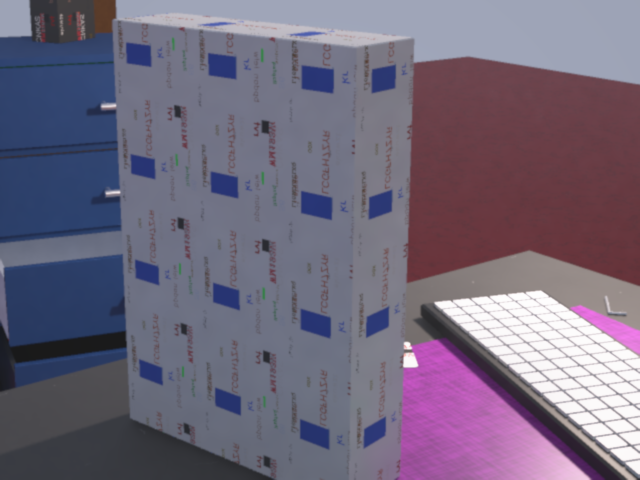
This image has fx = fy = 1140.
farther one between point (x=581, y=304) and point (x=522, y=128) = point (x=522, y=128)
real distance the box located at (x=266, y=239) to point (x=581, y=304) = 48cm
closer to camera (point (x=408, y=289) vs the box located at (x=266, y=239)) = the box located at (x=266, y=239)
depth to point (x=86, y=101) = 183cm
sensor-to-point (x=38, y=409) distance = 87cm
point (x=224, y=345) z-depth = 77cm
